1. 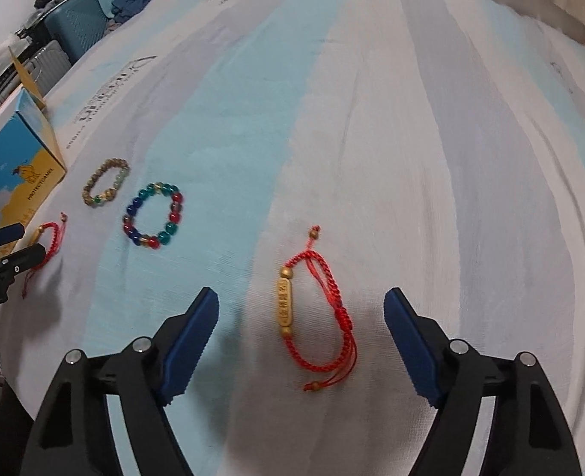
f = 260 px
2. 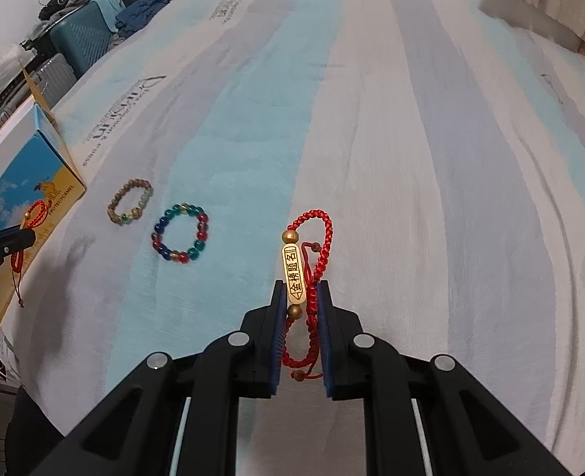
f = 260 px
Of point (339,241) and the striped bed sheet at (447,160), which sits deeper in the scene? I think the striped bed sheet at (447,160).
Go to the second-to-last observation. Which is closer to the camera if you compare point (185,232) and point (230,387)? That's point (230,387).
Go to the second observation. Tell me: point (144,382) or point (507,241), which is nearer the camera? Point (144,382) is in front.
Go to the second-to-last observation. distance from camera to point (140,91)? I'd estimate 309mm.
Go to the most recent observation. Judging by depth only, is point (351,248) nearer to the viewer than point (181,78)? Yes
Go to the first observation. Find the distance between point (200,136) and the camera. It's about 241mm away.
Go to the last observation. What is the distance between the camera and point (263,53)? Close to 420mm.
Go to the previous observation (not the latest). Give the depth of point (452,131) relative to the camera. 221mm from the camera.
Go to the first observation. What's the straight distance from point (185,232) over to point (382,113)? Roughly 219mm in a straight line.
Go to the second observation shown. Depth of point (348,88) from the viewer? I'd say 339mm.
